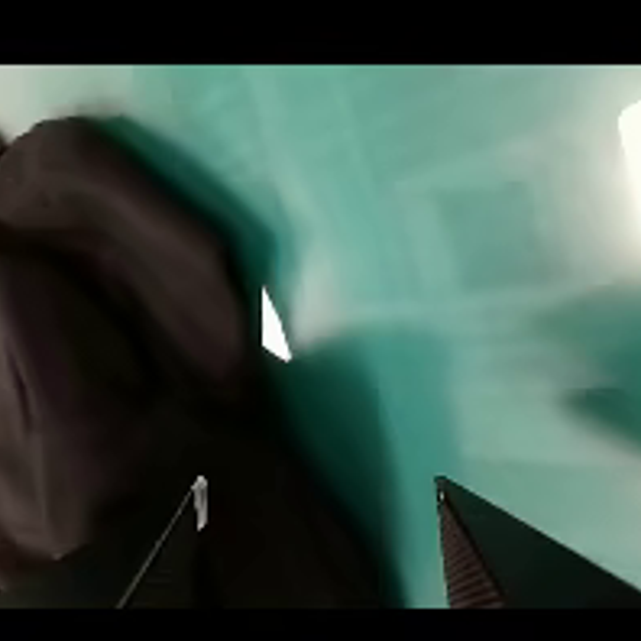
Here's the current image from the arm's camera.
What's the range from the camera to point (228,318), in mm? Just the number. 217
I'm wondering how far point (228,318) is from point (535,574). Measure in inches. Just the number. 4.9
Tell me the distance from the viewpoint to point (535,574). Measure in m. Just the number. 0.114
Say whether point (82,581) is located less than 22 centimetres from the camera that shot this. yes
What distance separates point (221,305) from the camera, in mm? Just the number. 216
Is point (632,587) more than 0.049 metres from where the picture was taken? yes
